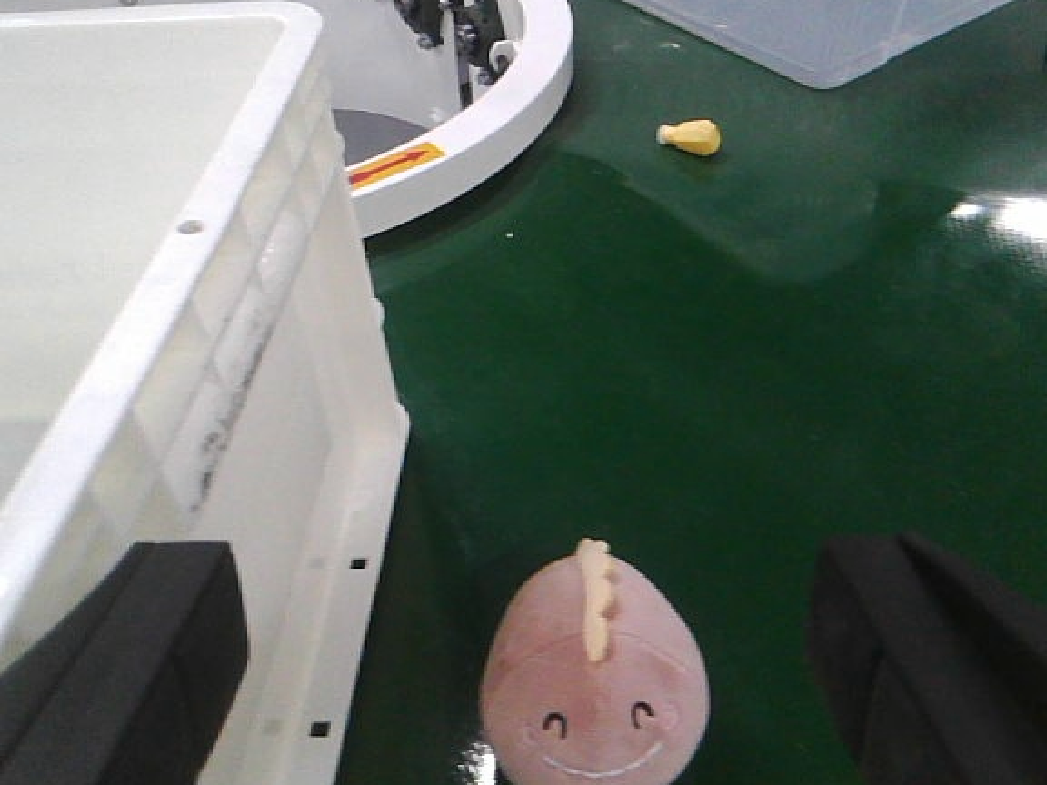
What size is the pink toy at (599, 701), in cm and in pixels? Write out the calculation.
Real size: about 8.0 cm
Opposite edges: (507, 608), (675, 777)
Size in pixels = sqrt((675 - 507)^2 + (777 - 608)^2) = 238 px
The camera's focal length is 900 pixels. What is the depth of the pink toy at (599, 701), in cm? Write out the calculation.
Depth = focal length * real size / size in pixels = 900 * 8.0 / 238 = 30.3 cm
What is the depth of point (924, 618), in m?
0.10
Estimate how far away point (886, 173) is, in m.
0.62
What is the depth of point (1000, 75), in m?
0.70
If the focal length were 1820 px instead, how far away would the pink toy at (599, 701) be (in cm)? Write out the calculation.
Depth = focal length * real size / size in pixels = 1820 * 8.0 / 238 = 61.2 cm
